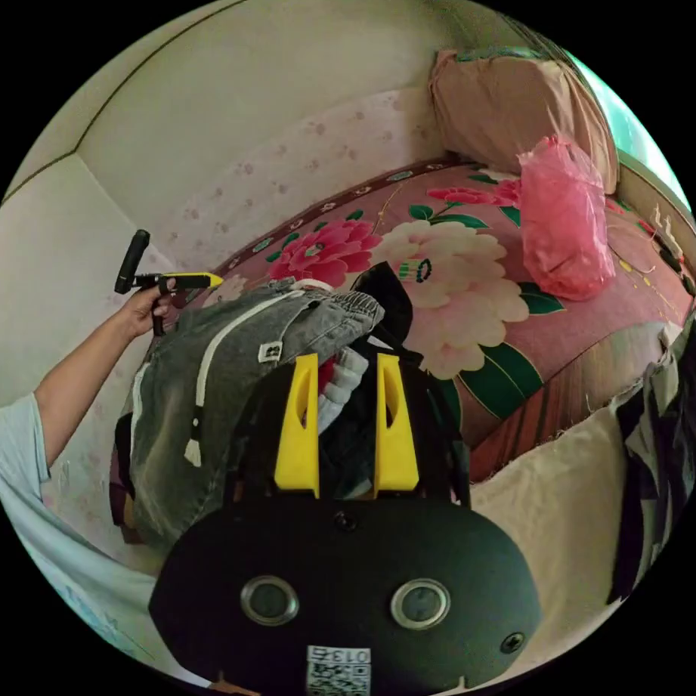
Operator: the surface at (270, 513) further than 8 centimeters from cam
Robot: no
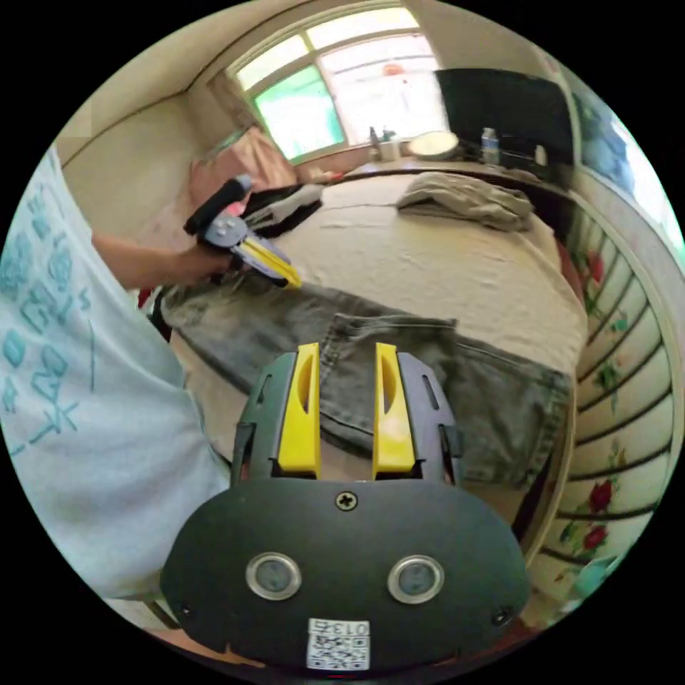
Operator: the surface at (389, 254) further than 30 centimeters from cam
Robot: yes
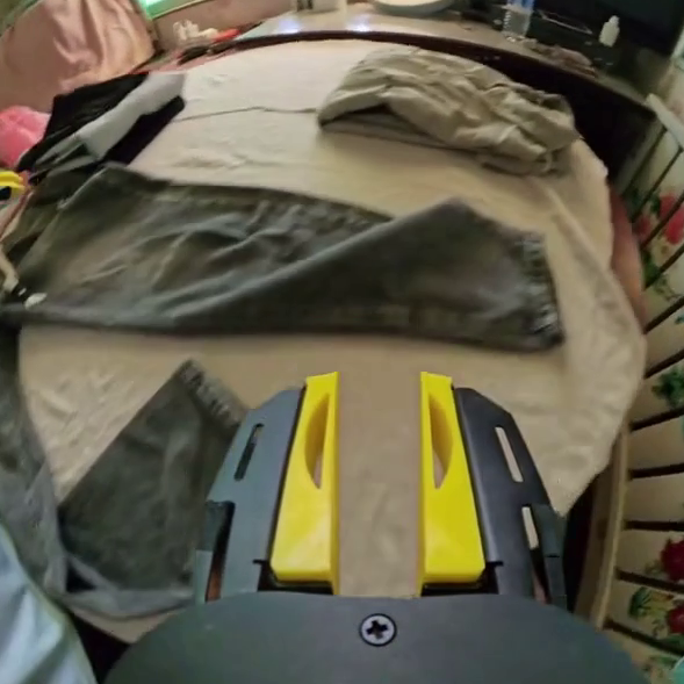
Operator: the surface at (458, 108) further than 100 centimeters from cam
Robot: no
